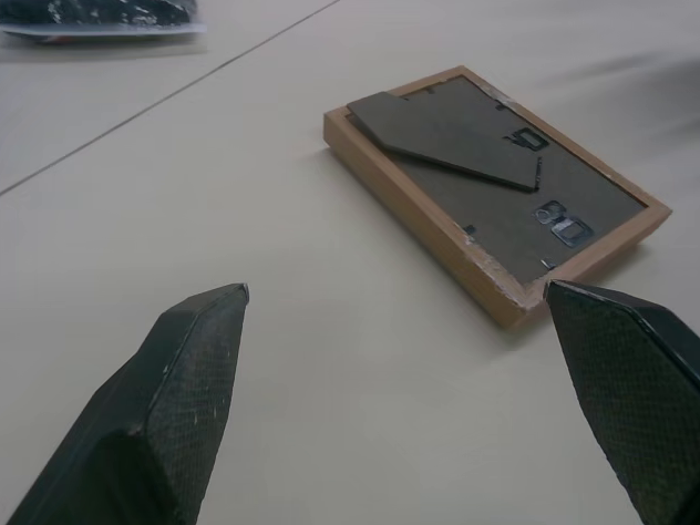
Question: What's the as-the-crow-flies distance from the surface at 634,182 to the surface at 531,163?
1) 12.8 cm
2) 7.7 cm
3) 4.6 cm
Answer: 2)

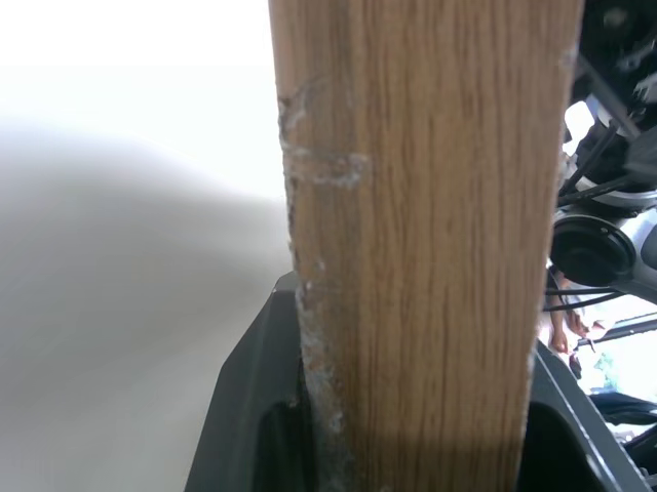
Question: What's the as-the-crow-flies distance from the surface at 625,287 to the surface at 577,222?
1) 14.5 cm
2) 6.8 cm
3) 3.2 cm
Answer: 2)

